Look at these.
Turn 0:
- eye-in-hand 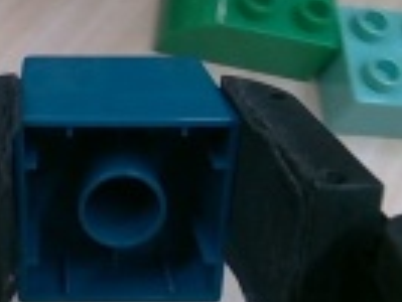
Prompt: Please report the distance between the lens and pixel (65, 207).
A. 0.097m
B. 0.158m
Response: A. 0.097m

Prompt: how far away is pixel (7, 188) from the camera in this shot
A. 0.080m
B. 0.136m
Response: A. 0.080m

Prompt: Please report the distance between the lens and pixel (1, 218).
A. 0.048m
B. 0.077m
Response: B. 0.077m

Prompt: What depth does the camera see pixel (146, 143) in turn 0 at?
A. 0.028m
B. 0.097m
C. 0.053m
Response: B. 0.097m

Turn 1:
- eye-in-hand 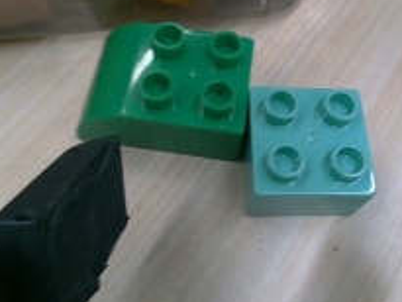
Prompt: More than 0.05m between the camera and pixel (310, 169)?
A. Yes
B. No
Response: A. Yes

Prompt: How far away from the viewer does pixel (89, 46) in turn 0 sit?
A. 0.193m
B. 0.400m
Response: A. 0.193m

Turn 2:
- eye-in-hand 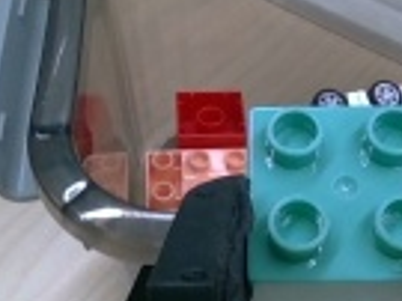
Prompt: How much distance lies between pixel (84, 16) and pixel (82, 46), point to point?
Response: 0.013m.

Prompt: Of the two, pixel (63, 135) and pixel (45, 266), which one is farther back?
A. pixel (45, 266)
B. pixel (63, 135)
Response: A. pixel (45, 266)

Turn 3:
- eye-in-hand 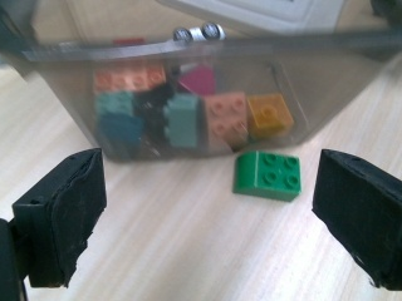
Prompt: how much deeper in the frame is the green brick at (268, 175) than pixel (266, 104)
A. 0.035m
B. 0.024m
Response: A. 0.035m

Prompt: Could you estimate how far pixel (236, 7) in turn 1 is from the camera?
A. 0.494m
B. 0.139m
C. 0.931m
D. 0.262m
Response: B. 0.139m

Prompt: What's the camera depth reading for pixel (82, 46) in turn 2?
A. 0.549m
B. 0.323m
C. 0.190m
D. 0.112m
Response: C. 0.190m

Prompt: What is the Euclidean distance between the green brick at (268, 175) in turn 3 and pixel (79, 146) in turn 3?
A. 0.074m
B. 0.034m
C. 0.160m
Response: C. 0.160m

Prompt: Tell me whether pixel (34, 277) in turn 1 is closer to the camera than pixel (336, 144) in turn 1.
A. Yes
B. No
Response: A. Yes

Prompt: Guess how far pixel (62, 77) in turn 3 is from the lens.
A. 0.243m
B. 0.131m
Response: B. 0.131m

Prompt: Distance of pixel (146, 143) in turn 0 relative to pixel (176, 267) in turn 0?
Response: 0.019m.

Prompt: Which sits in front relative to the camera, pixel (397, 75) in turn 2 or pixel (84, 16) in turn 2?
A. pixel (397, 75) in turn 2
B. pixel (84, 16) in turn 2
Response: B. pixel (84, 16) in turn 2

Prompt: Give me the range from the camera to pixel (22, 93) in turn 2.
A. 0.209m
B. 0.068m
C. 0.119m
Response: A. 0.209m

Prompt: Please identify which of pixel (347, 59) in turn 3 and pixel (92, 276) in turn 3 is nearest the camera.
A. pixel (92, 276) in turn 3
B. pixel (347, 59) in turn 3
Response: B. pixel (347, 59) in turn 3

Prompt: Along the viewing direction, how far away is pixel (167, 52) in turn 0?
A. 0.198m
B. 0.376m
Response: A. 0.198m

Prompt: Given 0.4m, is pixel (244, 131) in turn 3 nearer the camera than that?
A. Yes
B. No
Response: A. Yes

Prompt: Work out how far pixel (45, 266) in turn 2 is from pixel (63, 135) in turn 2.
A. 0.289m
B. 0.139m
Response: B. 0.139m

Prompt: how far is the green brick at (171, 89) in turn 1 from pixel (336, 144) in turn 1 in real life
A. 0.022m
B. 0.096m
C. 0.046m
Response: C. 0.046m

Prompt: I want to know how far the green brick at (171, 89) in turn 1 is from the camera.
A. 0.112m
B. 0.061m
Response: A. 0.112m

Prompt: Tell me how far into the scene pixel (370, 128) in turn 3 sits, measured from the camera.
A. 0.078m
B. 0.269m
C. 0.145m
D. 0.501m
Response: B. 0.269m

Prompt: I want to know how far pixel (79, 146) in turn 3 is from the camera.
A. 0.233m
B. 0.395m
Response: A. 0.233m

